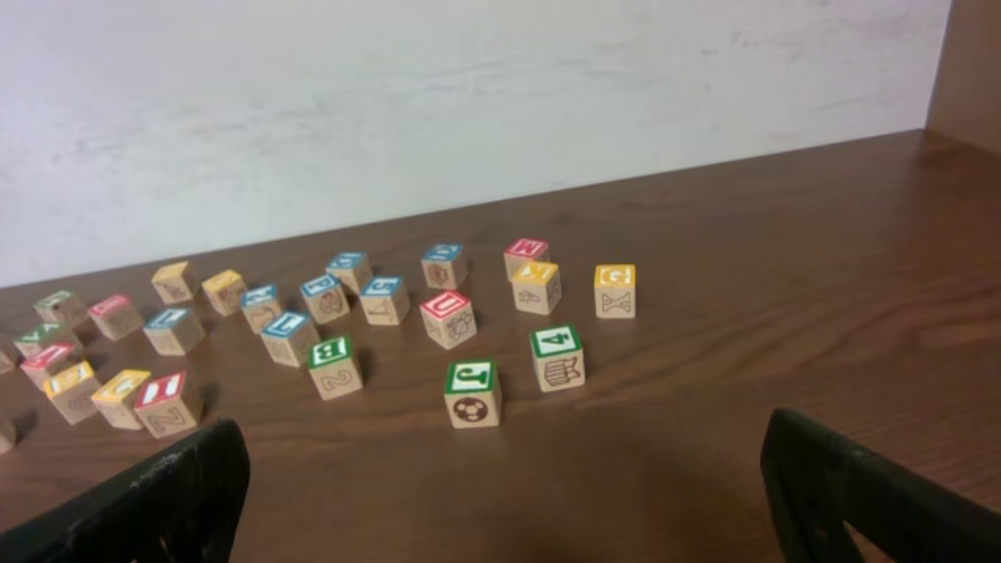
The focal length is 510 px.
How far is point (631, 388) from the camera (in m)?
0.327
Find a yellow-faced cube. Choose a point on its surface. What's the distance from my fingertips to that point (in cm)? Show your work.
Where the fingertips would meet: pixel (494, 465), depth ≈ 9.5 cm
Yellow-faced cube: pixel (537, 286), depth ≈ 39.8 cm
Forward = object depth − fingertip depth = 39.8 − 9.5 = 30.3 cm
Right of the fingertips ≈ 3.3 cm
Down from the fingertips ≈ -2.8 cm
Total distance = √(forward² + right² + down²) = √(30.3² + 3.3² + (-2.8)²) = 30.6 cm
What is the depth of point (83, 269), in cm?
63.1
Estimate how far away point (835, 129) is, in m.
0.610
